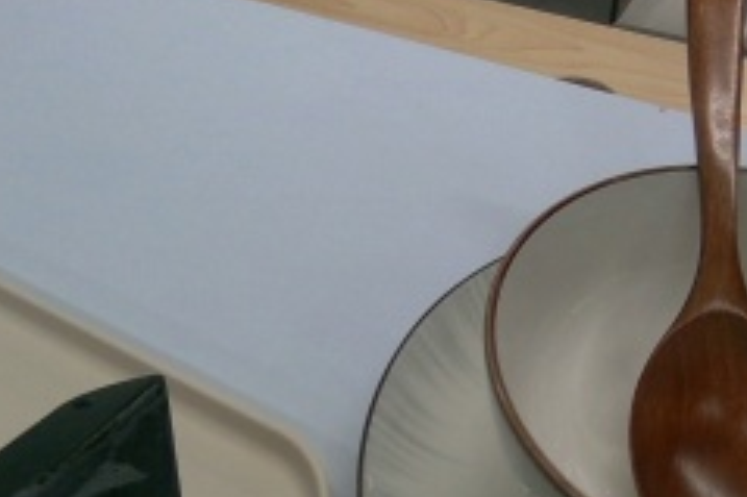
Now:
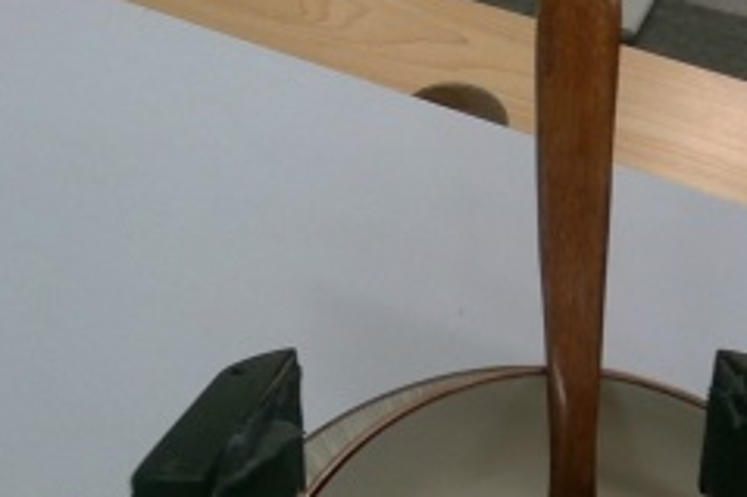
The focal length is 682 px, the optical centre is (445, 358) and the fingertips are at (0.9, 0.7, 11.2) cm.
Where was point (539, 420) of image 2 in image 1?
[690, 205]
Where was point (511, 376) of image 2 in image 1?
[664, 170]
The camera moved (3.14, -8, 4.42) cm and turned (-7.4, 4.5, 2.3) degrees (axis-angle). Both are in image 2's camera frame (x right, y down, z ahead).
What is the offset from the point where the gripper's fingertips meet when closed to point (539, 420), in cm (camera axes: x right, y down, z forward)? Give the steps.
In image 1: (690, 205)
Lens distortion: small
Without the rotation = (690, 205) rotated by (7.4, -4.5, -2.3) degrees = (631, 105)
Parallax in y = 105 - 420 = -315 px
Pixels from centre = 105 - 358 = -253 px
Depth = (focal length * move down - pixels from centre * move ahead) / parallax = (682 * (-8) - (-253) * 4.42) / (-315) = (-5456 - (-1118.26)) / (-315) = -4337.74 / (-315) = 13.8 cm
Right of the camera = (x - centre x) * depth / focal length = (539 - 445) * 13.8 / 682 = 1.9 cm
Down from the camera = (y - centre y) * depth / focal length = (420 - 358) * 13.8 / 682 = 1.3 cm
From the fingertips = (right, down, depth) - fingertips = (1.9, 1.3, 13.8) - (0.9, 0.7, 11.2) = (1.0, 0.6, 2.6) cm
Between the fingers? no
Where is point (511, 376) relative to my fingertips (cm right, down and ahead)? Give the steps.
In image 1: (664, 170)
Lens distortion: small
Without the rotation = (664, 170) rotated by (7.4, -4.5, -2.3) degrees = (605, 69)
Parallax in y = 69 - 376 = -307 px
Pixels from centre = 69 - 358 = -289 px
Depth = (focal length * move down - pixels from centre * move ahead) / parallax = (682 * (-8) - (-289) * 4.42) / (-307) = (-5456 - (-1277.38)) / (-307) = -4178.62 / (-307) = 13.6 cm
Right of the camera = (x - centre x) * depth / focal length = (511 - 445) * 13.6 / 682 = 1.3 cm
Down from the camera = (y - centre y) * depth / focal length = (376 - 358) * 13.6 / 682 = 0.4 cm
From the fingertips = (right, down, depth) - fingertips = (1.3, 0.4, 13.6) - (0.9, 0.7, 11.2) = (0.4, -0.3, 2.4) cm
Between the fingers? no
